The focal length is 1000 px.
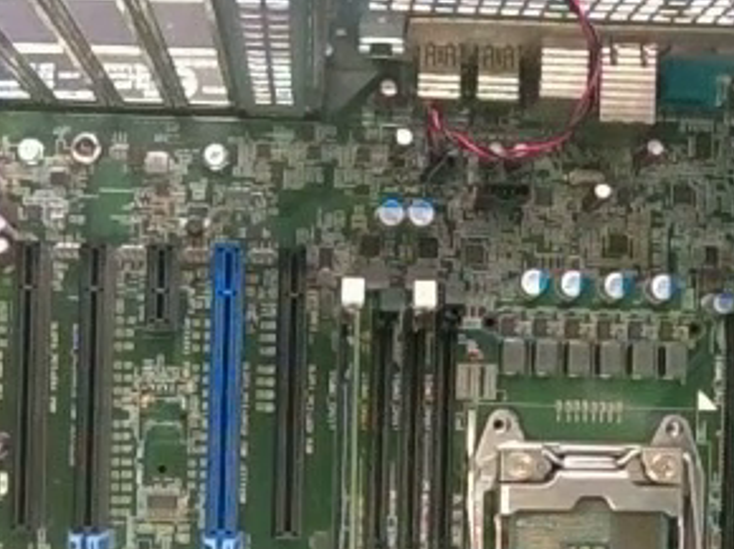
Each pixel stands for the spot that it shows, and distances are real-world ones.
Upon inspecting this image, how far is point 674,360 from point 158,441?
0.551 ft

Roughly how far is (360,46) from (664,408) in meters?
0.15

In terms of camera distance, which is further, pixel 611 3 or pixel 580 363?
pixel 580 363

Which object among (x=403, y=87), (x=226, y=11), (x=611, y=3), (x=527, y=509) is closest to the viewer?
(x=226, y=11)

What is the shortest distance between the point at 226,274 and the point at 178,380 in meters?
0.04

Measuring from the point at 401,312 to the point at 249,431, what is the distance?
6.3 centimetres

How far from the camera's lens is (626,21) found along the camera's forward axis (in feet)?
0.99

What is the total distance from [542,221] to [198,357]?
12.0cm

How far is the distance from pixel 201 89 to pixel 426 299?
0.304 ft

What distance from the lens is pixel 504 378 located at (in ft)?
1.06

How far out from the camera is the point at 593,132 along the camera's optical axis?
32.5 cm

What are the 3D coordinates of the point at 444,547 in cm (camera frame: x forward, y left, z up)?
(31.3, -2.5, -8.8)

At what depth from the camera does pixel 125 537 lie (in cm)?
31.0

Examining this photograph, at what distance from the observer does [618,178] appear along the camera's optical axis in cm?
33.5

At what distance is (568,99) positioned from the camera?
0.31 m

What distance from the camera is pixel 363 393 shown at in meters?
0.32

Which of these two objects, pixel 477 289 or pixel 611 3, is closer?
pixel 611 3

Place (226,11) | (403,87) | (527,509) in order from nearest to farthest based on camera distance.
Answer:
(226,11) < (527,509) < (403,87)

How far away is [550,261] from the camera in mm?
330

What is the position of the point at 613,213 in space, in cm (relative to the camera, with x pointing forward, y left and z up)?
(33.4, -8.1, 1.9)

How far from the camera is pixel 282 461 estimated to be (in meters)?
0.31

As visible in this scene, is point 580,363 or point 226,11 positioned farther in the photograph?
point 580,363

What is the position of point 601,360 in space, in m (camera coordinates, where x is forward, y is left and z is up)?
(0.321, -0.075, -0.028)
